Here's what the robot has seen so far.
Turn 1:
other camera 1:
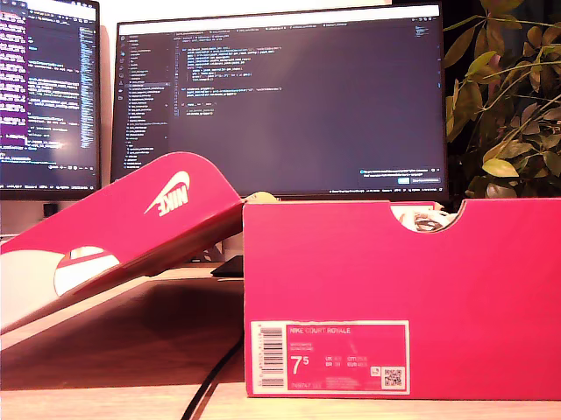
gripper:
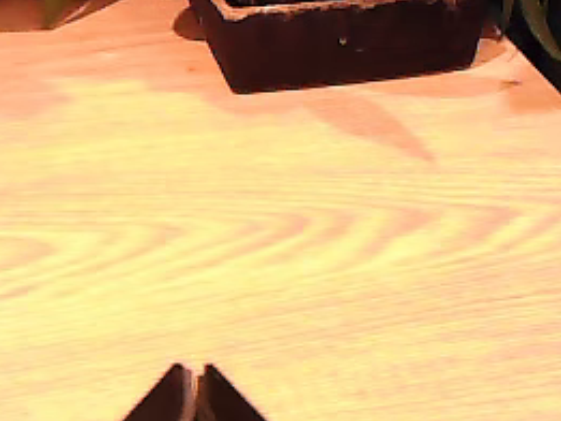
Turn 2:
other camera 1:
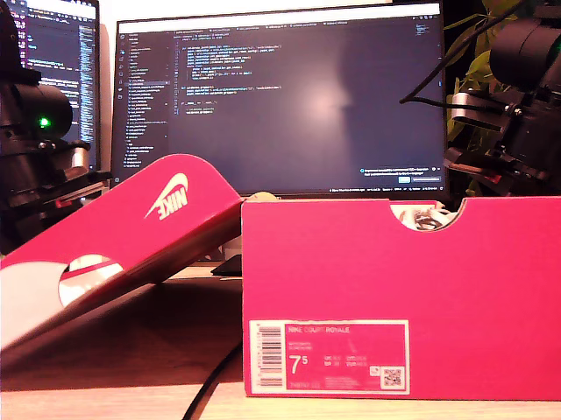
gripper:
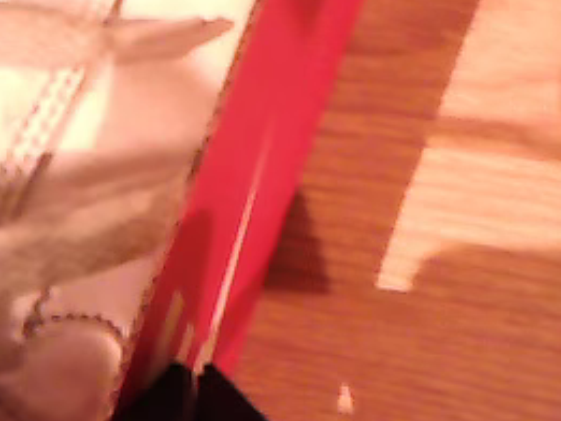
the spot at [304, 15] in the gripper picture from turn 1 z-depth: 41.7cm
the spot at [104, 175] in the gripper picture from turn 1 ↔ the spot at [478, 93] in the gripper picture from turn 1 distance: 17.2cm
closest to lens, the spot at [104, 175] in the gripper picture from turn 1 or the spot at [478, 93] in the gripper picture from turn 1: the spot at [104, 175] in the gripper picture from turn 1
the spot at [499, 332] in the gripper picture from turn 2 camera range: 18.8cm
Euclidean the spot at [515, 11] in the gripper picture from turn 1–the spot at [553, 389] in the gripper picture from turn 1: 25.1cm
